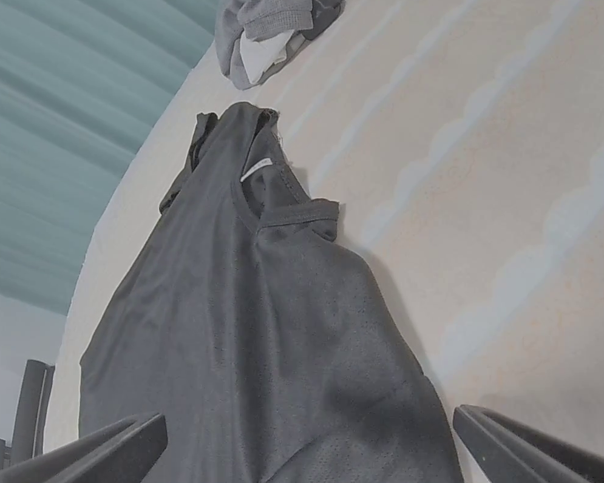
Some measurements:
Distance of the spot at column 329, row 115 from the lens?
[A] 5.8 inches
[B] 15.7 inches
[C] 9.6 inches
-> C
closest to cam between the spot at column 104, row 405 and the spot at column 229, row 361?
[A] the spot at column 104, row 405
[B] the spot at column 229, row 361
-> B
Taking the spot at column 275, row 452 as the closer one, how much farther is the spot at column 244, row 343?
[A] 3.5 inches
[B] 1.8 inches
-> B
Pick the nearer of the spot at column 393, row 55 and the spot at column 379, row 230.
[A] the spot at column 393, row 55
[B] the spot at column 379, row 230
-> B
What's the as-the-crow-flies distance from the spot at column 379, row 230 to the spot at column 244, row 343?
[A] 7.2 inches
[B] 4.2 inches
-> B
For the log: distance between the spot at column 229, row 361 and the spot at column 104, row 405?
[A] 13.1 inches
[B] 21.2 inches
[C] 34.3 inches
[D] 8.1 inches
-> A
